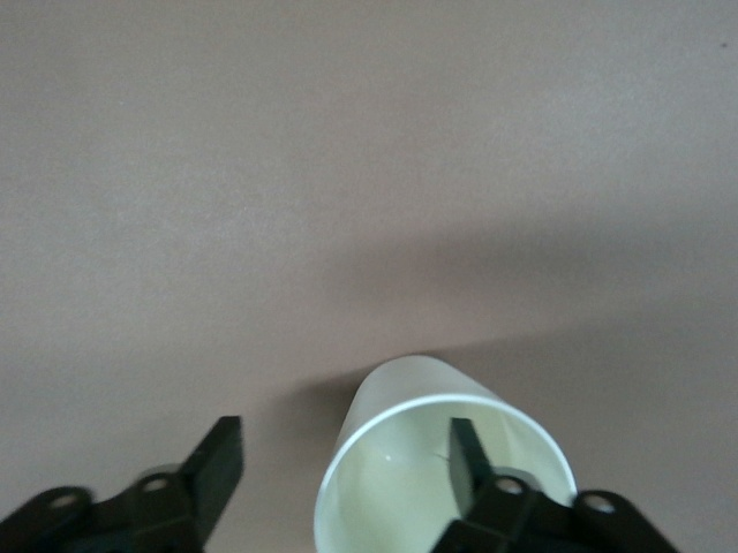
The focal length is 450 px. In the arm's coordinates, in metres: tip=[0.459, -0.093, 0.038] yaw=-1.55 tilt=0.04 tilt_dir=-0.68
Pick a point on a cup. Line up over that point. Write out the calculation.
Cup: pixel (385, 495)
Going straight down, the gripper lands at: (344, 450)
Error right in the picture ≈ 0.015 m
Error up in the picture ≈ -0.033 m
Picture right, in the arm's axes = (cos(yaw), sin(yaw)) = (cos(-1.55), sin(-1.55)) = (0.021, -1.000)
Picture up, in the arm's axes = (-sin(yaw), cos(yaw)) = (1.000, 0.021)
Move = error right × picture right + error up × picture up = 0.015 × (0.021, -1.000) + (-0.033) × (1.000, 0.021) = (-0.033, -0.016) m
Target = tip + move = (0.459, -0.093) + (-0.033, -0.016) = (0.426, -0.109) m
Distance to move = √((-0.033)² + (-0.016)²) = 0.037 m
Lined up before the move (within 0.02 m)? 0.037 ≥ 0.02, so no
